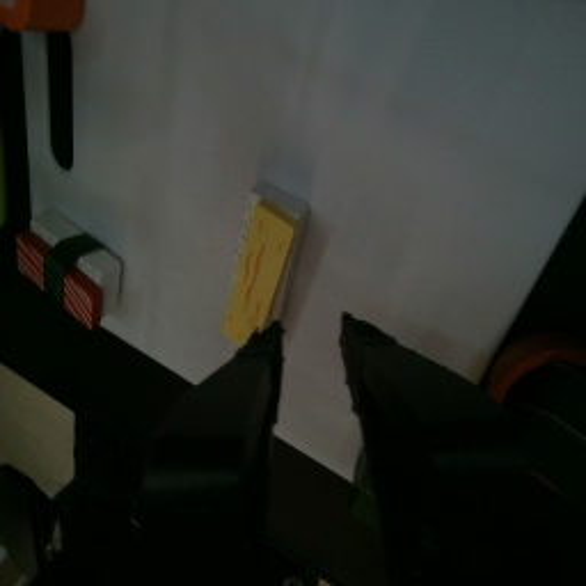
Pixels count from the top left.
Does the blocky yellow egg sushi or the spot at <115, 243> sit farther from the camera?
Answer: The spot at <115, 243>
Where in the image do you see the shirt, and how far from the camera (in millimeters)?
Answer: Not in frame
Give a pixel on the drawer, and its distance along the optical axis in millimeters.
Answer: Drawer not visible
